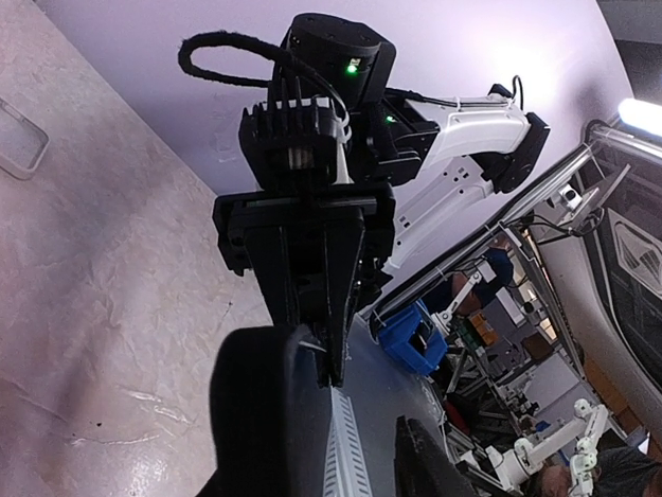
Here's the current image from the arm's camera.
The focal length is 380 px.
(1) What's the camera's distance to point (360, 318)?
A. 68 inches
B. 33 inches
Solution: B. 33 inches
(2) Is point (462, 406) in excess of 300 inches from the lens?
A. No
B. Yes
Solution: A. No
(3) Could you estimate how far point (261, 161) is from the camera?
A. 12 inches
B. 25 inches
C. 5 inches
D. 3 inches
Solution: C. 5 inches
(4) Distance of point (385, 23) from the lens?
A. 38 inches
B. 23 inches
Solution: B. 23 inches
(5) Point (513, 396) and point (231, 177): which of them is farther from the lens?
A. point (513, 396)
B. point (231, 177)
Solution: A. point (513, 396)
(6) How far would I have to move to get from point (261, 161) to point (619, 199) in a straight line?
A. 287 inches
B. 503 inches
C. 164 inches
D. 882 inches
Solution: C. 164 inches
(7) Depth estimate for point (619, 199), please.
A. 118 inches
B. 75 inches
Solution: A. 118 inches
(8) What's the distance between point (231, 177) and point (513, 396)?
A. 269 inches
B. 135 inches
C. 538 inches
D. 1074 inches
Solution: B. 135 inches
